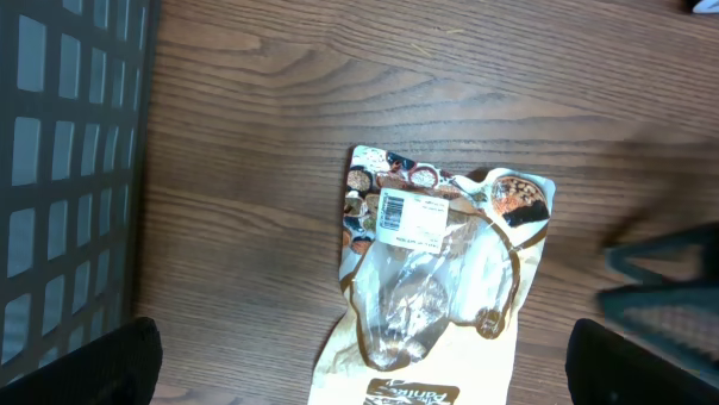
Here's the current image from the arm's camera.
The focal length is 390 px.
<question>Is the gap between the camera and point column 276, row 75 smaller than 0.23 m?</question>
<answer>no</answer>
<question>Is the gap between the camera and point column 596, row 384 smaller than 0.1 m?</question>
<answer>yes</answer>
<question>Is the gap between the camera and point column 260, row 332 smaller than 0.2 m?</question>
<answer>no</answer>
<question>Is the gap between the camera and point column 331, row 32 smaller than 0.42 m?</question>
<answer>yes</answer>
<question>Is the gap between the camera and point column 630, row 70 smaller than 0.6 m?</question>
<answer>yes</answer>
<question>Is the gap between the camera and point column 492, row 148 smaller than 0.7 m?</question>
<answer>yes</answer>
